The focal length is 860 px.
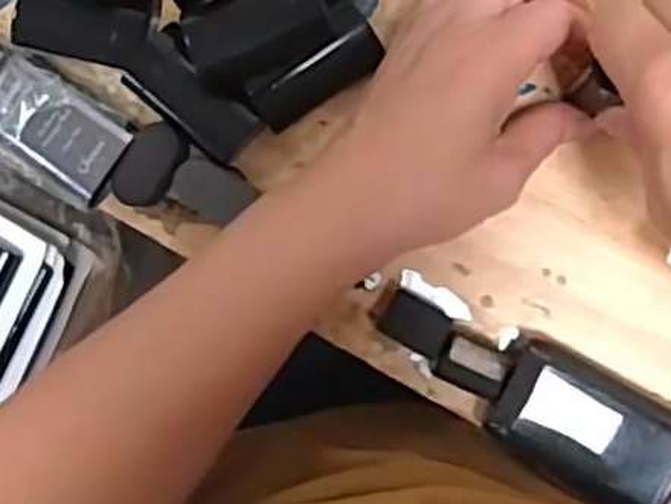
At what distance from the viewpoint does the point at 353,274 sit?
320 millimetres

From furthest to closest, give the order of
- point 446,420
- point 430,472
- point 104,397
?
point 446,420, point 430,472, point 104,397

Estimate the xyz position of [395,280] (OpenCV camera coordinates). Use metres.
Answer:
(0.025, 0.012, 0.368)

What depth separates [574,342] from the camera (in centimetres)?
36.5

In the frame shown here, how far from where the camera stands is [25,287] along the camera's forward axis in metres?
0.599

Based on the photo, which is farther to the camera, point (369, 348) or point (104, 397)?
point (369, 348)

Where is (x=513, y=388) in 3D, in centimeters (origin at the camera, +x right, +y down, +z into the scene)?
(7.0, 5.3, 34.9)

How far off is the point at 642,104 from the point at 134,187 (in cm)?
20.0

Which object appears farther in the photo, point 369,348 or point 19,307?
point 19,307

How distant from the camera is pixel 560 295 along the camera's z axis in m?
0.364

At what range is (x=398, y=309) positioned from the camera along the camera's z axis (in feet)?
1.170

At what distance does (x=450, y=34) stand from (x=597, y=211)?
0.353 feet

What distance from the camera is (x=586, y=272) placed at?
0.363 metres

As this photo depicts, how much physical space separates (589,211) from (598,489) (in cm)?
11.0

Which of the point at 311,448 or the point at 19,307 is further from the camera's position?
the point at 19,307

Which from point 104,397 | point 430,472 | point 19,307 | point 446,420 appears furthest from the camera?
point 19,307

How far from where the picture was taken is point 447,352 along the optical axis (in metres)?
0.350

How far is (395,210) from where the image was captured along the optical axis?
1.009 feet

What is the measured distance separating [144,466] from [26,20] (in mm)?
195

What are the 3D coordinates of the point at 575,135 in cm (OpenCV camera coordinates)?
(9.8, -4.8, 35.1)

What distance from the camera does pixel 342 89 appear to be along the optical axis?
0.365 metres

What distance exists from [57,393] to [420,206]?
143 millimetres
